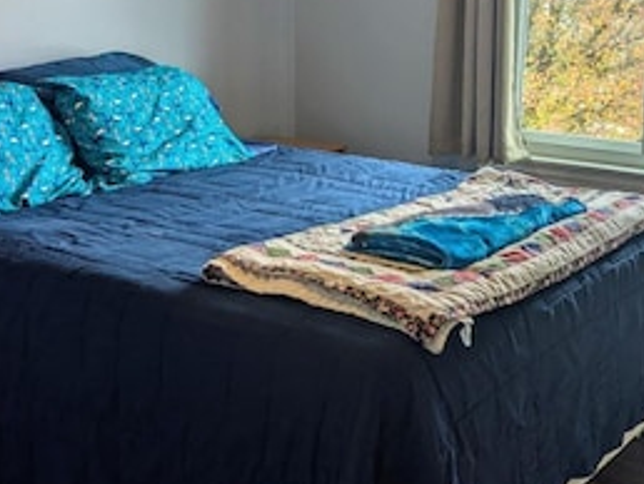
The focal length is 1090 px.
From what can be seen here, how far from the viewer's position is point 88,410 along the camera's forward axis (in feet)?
7.46

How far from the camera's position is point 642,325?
2.65 metres

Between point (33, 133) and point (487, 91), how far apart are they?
168 centimetres

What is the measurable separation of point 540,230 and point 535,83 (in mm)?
1749

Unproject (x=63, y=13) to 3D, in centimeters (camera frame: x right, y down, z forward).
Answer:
(-86, -77, 370)

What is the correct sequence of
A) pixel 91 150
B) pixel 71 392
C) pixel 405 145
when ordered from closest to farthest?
1. pixel 71 392
2. pixel 91 150
3. pixel 405 145

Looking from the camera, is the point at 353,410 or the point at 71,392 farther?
the point at 71,392

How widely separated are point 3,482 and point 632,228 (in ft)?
5.20

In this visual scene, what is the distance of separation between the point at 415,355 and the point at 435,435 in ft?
0.47

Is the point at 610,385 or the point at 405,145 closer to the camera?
the point at 610,385

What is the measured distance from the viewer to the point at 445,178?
3.24 m

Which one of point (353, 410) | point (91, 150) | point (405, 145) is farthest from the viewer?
point (405, 145)

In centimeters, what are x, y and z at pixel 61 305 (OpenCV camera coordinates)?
(-54, 13, 232)

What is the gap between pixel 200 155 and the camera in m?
3.47

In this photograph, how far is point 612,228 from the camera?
8.48 feet

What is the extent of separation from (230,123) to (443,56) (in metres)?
0.97

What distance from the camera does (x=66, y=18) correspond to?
371cm

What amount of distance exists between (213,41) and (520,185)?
1795 millimetres

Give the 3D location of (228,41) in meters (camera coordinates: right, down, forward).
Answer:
(-0.37, -0.80, 4.36)

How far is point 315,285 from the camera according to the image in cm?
207

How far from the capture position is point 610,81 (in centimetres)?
391

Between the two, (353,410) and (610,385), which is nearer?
(353,410)

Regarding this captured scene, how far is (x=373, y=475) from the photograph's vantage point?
6.05ft
